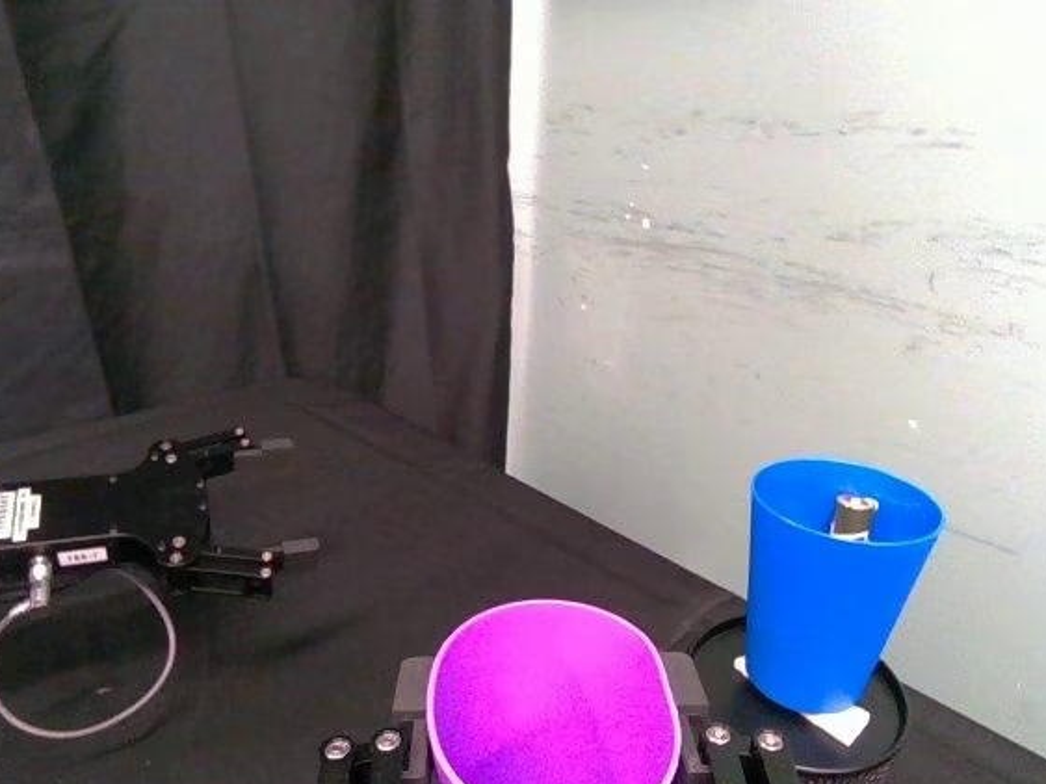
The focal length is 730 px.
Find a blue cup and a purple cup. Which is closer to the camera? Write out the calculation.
Blue cup: at (829, 595), depth: about 24.3 cm
Purple cup: at (552, 716), depth: about 16.7 cm
Comparison: 16.7 < 24.3
Answer: purple cup
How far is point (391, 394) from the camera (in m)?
0.972
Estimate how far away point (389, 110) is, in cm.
81.9
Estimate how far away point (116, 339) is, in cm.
75.8
